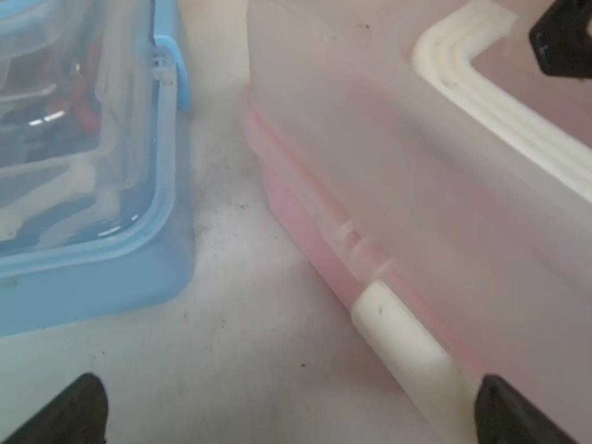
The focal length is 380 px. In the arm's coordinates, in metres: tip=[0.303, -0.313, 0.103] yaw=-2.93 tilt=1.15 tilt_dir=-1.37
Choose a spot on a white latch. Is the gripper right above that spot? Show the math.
White latch: pixel (400, 342)
Spot straight below the gripper: (286, 440)
Offset right in the image: about 0.034 m
Offset up in the image: about 0.016 m
Image right, in the arm's axes = (cos(yaw), sin(yaw)) = (cos(-2.93), sin(-2.93)) = (-0.978, -0.210)
Image up, in the arm's axes = (-sin(yaw), cos(yaw)) = (0.210, -0.978)
Move = offset right * image right + offset up * image up = 0.034 * (-0.978, -0.210) + 0.016 * (0.210, -0.978) = (-0.030, -0.023) m
New position = tip + move = (0.303, -0.313) + (-0.030, -0.023) = (0.273, -0.336) m
Length of the move = sqrt((-0.030)^2 + (-0.023)^2) = 0.038 m
Lined up (within 0.02 m)? 0.038 >= 0.02, so no
